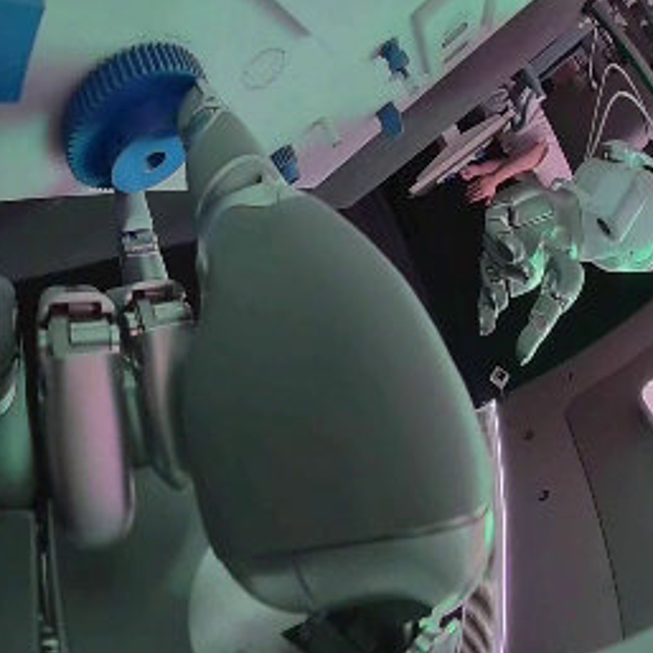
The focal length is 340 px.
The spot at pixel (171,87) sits 0.093 m from the camera.
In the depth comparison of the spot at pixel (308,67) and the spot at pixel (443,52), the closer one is the spot at pixel (308,67).
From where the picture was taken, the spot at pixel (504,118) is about 1.481 m away.
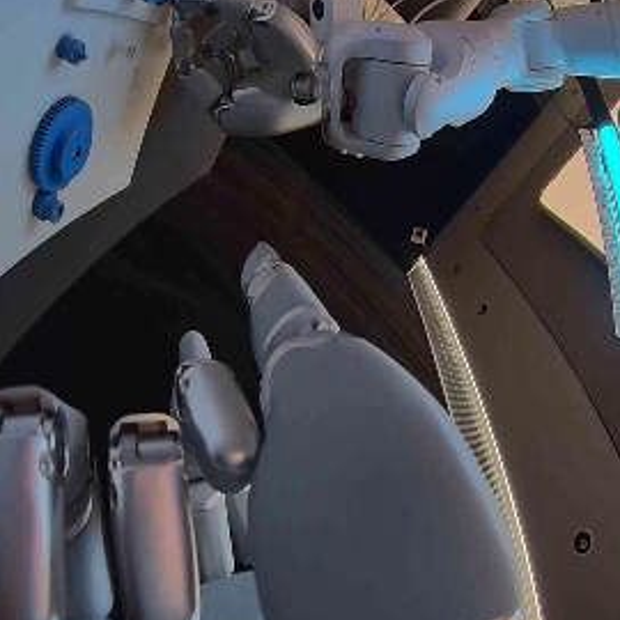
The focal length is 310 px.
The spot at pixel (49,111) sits 0.153 m from the camera.
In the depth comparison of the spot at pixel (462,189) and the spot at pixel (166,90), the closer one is the spot at pixel (166,90).
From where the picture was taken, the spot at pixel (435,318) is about 2.362 m away.
